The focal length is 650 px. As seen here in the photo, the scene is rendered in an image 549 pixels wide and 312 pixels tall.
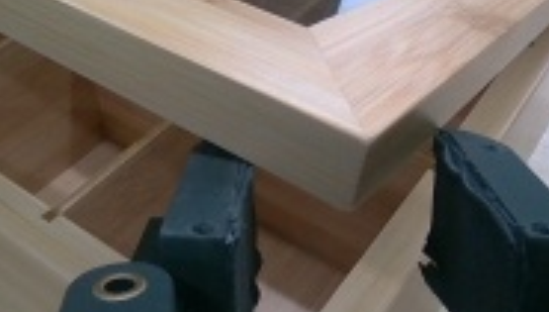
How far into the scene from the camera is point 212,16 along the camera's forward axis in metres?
0.097

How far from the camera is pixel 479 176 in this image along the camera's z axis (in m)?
0.083

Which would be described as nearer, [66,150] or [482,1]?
[482,1]

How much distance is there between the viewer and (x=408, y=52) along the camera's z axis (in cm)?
9.9

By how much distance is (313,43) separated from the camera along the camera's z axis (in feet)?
0.313

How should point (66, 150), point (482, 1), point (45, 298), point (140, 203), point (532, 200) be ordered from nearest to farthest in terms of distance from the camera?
point (532, 200) < point (482, 1) < point (45, 298) < point (140, 203) < point (66, 150)

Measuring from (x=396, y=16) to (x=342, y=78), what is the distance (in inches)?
1.36

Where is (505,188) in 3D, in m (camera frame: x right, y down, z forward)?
(0.029, 0.004, 0.079)

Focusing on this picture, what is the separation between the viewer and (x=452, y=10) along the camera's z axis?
0.128 m

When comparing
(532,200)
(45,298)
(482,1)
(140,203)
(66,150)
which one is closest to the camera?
(532,200)

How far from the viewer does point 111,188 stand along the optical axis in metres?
0.174

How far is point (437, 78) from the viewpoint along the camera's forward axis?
0.305ft

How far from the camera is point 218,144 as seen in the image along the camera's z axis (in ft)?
0.300

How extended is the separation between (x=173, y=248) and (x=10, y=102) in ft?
0.569

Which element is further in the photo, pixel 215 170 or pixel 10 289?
pixel 10 289

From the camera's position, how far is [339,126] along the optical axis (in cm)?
7.9

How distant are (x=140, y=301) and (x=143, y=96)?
3.9 centimetres

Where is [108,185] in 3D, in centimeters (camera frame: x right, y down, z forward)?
(-4.4, 0.8, 17.2)

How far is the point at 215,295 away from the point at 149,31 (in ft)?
0.130

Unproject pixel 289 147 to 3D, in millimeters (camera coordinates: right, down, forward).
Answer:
(2, -1, 84)

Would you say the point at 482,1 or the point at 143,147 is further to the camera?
the point at 143,147

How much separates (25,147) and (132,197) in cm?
7.7

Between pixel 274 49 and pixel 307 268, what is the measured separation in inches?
5.95
